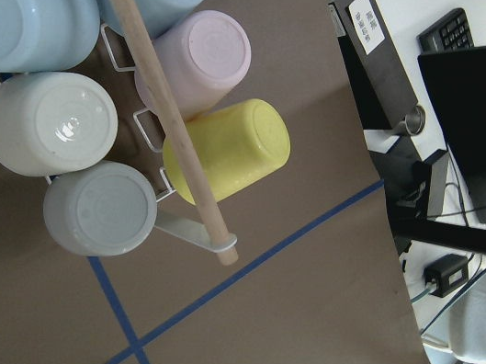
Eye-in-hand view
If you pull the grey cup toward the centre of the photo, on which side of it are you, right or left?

right

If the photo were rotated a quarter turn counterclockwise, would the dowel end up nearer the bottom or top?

bottom

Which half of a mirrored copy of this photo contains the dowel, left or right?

right

